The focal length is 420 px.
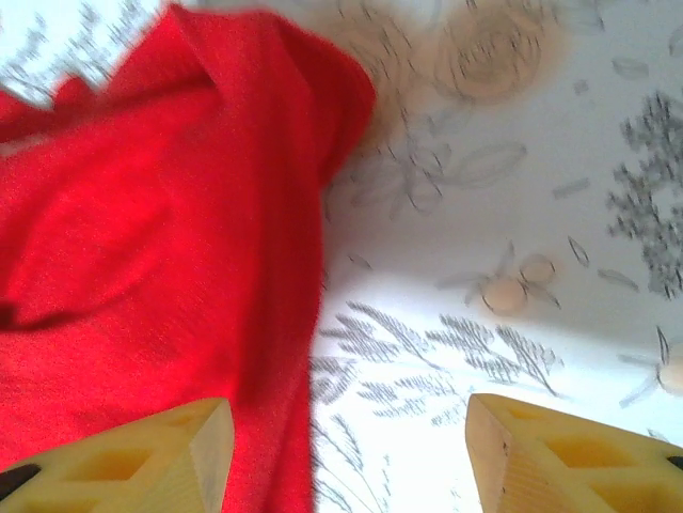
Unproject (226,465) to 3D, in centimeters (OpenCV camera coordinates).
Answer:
(-2.6, 4.6, 9.0)

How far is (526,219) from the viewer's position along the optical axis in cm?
11.4

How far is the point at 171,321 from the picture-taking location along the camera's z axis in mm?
116

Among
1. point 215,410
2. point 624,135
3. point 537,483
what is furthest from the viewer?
point 624,135

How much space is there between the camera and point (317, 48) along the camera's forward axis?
10.6cm

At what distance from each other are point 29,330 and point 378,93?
0.131 meters

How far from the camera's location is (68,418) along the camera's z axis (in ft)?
0.439

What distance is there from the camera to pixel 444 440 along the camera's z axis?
0.126m

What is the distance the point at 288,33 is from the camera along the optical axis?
0.103m

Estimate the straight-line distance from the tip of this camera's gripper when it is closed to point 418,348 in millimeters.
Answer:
40

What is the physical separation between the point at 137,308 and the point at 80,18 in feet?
0.373

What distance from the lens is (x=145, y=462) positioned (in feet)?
0.217

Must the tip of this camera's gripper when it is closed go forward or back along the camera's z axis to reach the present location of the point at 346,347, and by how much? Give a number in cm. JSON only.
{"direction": "forward", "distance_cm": 4.0}

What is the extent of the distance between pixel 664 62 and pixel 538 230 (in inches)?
1.94

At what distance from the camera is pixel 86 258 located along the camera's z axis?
12.6 centimetres

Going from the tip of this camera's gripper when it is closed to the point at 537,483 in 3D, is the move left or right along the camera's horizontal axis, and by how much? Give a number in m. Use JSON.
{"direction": "right", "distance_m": 0.028}

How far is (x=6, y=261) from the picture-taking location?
126 millimetres

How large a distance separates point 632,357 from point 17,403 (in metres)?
0.186

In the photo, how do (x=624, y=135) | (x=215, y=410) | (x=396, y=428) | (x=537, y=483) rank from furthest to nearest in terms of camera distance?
(x=396, y=428) > (x=624, y=135) > (x=215, y=410) > (x=537, y=483)

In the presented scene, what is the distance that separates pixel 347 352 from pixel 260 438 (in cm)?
3.6

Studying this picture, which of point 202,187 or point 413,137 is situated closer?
point 202,187

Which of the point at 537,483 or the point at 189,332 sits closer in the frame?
the point at 537,483

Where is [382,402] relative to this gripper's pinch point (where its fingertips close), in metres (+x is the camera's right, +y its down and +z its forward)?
(0.011, 0.010, 0.038)

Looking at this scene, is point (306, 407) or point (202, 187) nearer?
point (202, 187)

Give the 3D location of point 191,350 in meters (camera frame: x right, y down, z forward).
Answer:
(-0.043, 0.026, 0.116)

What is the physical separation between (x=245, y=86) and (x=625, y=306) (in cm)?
11.1

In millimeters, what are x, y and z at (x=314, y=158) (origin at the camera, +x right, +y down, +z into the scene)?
(-8, -25, 109)
